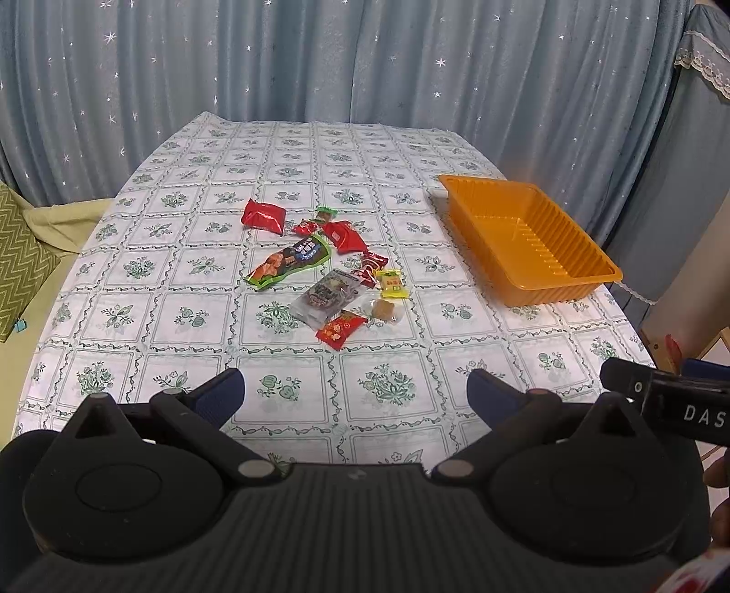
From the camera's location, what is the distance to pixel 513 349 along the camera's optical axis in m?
0.359

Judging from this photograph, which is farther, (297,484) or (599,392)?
(599,392)

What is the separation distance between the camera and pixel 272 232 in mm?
474

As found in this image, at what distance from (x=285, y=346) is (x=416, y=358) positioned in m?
0.133

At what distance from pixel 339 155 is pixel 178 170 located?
1.122 feet

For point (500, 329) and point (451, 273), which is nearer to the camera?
point (500, 329)

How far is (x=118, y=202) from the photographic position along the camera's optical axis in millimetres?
498

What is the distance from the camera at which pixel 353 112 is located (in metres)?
0.893

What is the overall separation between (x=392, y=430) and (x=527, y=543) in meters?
0.258

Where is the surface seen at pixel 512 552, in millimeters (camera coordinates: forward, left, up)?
(37, -24, -41)

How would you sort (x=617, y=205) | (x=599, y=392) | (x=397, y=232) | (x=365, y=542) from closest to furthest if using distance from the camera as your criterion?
(x=365, y=542)
(x=599, y=392)
(x=397, y=232)
(x=617, y=205)

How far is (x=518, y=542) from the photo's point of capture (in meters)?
0.039

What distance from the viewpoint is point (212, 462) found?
6.3 centimetres

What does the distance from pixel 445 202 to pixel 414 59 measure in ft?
1.838

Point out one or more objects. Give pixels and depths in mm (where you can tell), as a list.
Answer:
- clear dark packet (330,292)
- yellow candy (390,283): 405 mm
- green zigzag cushion (21,256)
- green-edged long packet (289,261): 404 mm
- small red packet (341,327): 343 mm
- empty orange tray (525,237): 538 mm

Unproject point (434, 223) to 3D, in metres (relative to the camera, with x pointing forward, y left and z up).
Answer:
(0.533, -0.126, 0.105)

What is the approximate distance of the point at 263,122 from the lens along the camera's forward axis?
2.786 feet

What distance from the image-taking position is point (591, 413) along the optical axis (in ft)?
0.230
